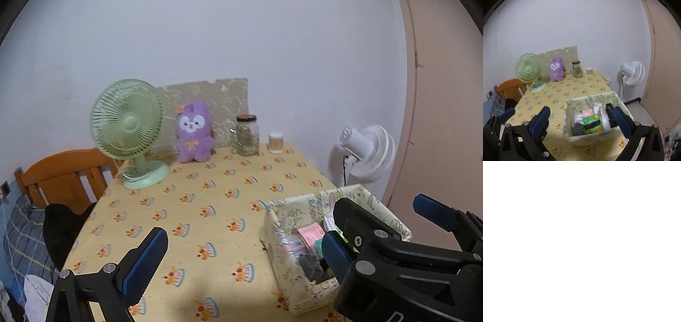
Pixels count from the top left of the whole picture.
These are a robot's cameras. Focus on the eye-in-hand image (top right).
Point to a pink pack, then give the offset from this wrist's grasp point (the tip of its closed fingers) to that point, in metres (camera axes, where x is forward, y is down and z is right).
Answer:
(587, 112), offset (0.150, 0.069, 0.023)

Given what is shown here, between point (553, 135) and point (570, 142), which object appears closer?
point (570, 142)

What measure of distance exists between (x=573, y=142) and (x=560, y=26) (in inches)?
31.75

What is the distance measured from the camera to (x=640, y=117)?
867 millimetres

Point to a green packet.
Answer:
(591, 121)

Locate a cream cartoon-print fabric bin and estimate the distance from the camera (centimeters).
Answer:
(585, 139), 15.3 centimeters

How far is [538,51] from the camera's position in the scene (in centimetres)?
61.4

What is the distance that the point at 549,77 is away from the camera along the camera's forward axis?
0.760m

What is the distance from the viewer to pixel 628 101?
1.104m

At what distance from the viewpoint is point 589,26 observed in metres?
0.561

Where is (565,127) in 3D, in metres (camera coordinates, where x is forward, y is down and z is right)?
(0.179, 0.113, -0.044)

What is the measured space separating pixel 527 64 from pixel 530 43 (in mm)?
345

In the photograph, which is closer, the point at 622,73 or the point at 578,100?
the point at 578,100

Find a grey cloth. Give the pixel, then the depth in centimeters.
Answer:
(578, 128), 20.5 centimeters

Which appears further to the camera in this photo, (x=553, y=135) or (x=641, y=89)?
(x=641, y=89)

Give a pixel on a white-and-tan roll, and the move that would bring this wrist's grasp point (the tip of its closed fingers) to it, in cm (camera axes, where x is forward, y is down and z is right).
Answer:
(604, 115), offset (9.0, 6.0, 7.0)

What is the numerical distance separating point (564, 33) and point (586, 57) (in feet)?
1.068

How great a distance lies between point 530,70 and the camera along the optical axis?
435 millimetres

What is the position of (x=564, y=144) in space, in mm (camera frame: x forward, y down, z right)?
(208, 214, -61)

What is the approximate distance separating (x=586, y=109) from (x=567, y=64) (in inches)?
21.56

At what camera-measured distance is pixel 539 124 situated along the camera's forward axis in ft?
0.235

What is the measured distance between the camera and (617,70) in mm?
806
